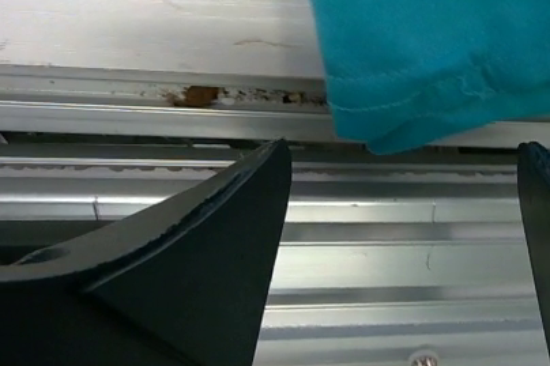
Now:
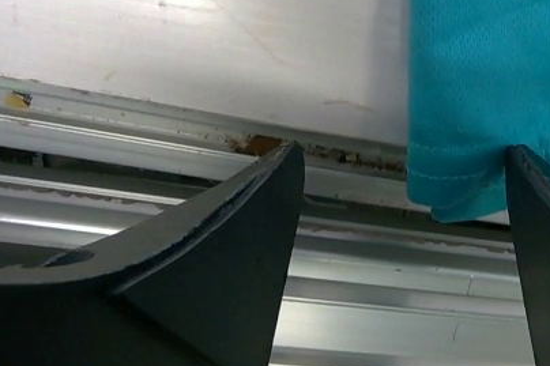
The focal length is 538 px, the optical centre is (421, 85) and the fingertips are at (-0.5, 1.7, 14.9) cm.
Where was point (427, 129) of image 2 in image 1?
[343, 58]
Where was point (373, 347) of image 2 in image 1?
[347, 281]
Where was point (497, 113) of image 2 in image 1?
[419, 32]
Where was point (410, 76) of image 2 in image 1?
[312, 4]
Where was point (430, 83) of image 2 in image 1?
[337, 8]
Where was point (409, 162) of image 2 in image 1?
[329, 96]
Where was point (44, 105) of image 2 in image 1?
out of view
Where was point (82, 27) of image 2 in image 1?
out of view
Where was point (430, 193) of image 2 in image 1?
[358, 126]
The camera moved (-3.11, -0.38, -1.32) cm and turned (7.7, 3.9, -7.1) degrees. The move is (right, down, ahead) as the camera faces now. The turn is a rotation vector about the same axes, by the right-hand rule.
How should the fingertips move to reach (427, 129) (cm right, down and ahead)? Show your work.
Same point in image 1: (343, 58)
Lens distortion: small
Without the rotation = (343, 58) rotated by (-7.7, -3.9, 7.1) degrees = (305, 119)
Parallax in x = 305 - 427 = -122 px
Pixels from centre = 305 - 421 = -116 px
Depth = (focal length * move right - pixels from centre * move ahead) / parallax = (538 * (-3.11) - (-116) * (-1.32)) / (-122) = (-1673.18 - 153.12) / (-122) = -1826.3 / (-122) = 15.0 cm
Right of the camera = (x - centre x) * depth / focal length = (427 - 421) * 15.0 / 538 = 0.2 cm
Down from the camera = (y - centre y) * depth / focal length = (129 - 85) * 15.0 / 538 = 1.2 cm
Offset = (right, down, depth) - fingertips = (0.2, 1.2, 15.0) - (-0.5, 1.7, 14.9) = (0.7, -0.5, 0.1) cm
Is that point where the fingertips would close? yes
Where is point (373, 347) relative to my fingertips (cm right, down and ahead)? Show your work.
Same point in image 1: (347, 281)
Lens distortion: small
Without the rotation = (347, 281) rotated by (-7.7, -3.9, 7.1) degrees = (273, 357)
Parallax in x = 273 - 373 = -100 px
Pixels from centre = 273 - 421 = -148 px
Depth = (focal length * move right - pixels from centre * move ahead) / parallax = (538 * (-3.11) - (-148) * (-1.32)) / (-100) = (-1673.18 - 195.36) / (-100) = -1868.54 / (-100) = 18.7 cm
Right of the camera = (x - centre x) * depth / focal length = (373 - 421) * 18.7 / 538 = -1.7 cm
Down from the camera = (y - centre y) * depth / focal length = (347 - 85) * 18.7 / 538 = 9.1 cm
Offset = (right, down, depth) - fingertips = (-1.7, 9.1, 18.7) - (-0.5, 1.7, 14.9) = (-1.2, 7.4, 3.8) cm
Is that point where the fingertips would close? no
